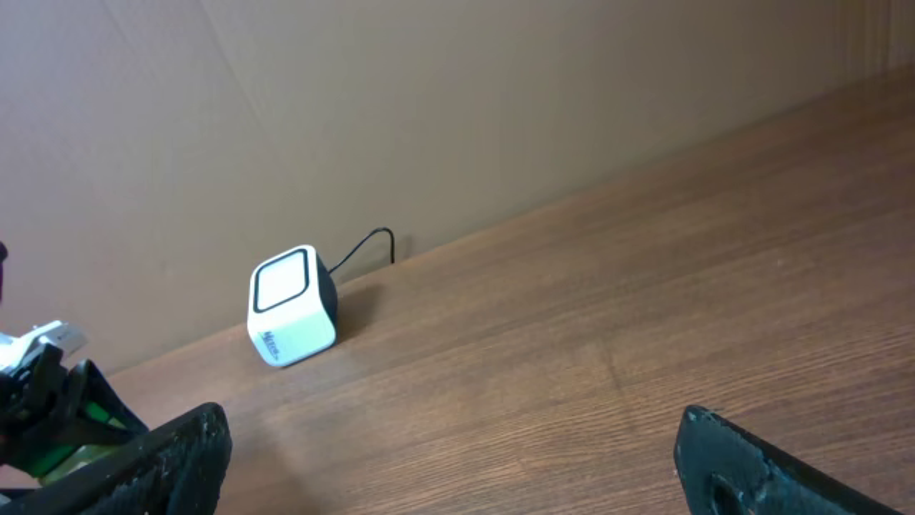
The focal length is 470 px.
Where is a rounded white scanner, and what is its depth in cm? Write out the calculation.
Location: (293, 292)
Endpoints: (248, 325), (333, 288)
Apparent span = √((333 - 248)² + (325 - 288)²) = 93 px
Actual span ≈ 10.0 cm
Distance = focal length · actual span / apparent span = 470 · 10.0 / 93 = 50.5 cm
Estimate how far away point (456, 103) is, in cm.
57.6
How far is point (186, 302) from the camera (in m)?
0.690
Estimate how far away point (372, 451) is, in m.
0.358
